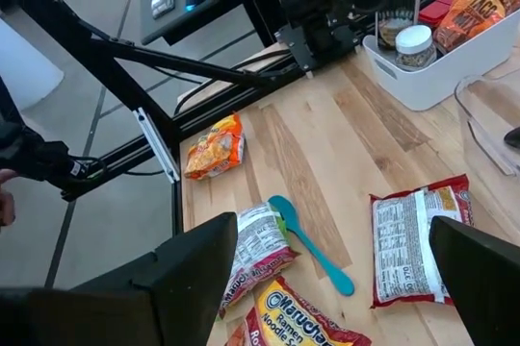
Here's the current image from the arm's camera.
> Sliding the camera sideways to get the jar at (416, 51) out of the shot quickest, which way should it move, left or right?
left
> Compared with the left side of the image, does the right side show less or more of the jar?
more
